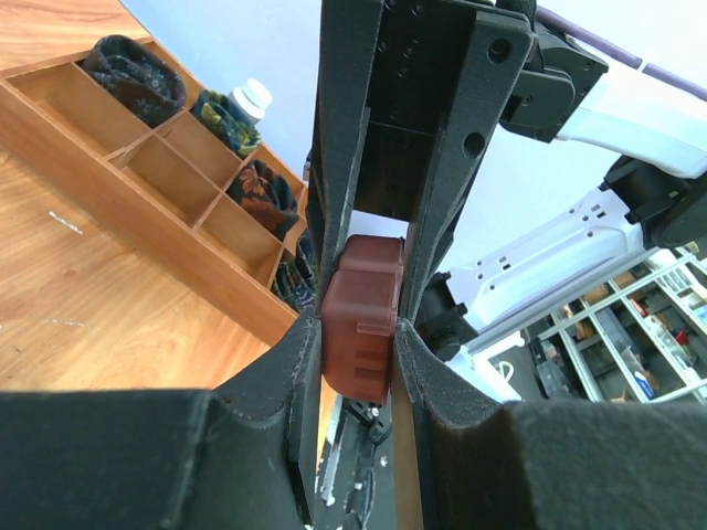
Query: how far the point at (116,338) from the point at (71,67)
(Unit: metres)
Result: 0.245
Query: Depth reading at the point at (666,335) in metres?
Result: 4.256
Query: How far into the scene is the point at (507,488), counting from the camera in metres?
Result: 0.039
